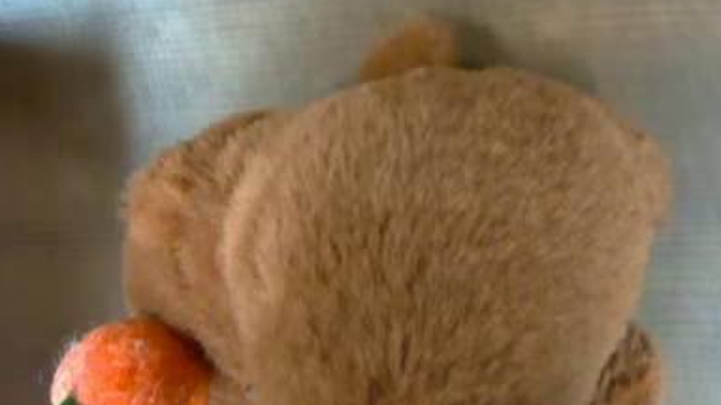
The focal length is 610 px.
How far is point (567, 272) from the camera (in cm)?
8.7
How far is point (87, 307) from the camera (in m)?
0.15
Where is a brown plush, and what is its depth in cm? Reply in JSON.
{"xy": [392, 232], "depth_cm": 8.2}
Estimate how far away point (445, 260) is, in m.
0.08
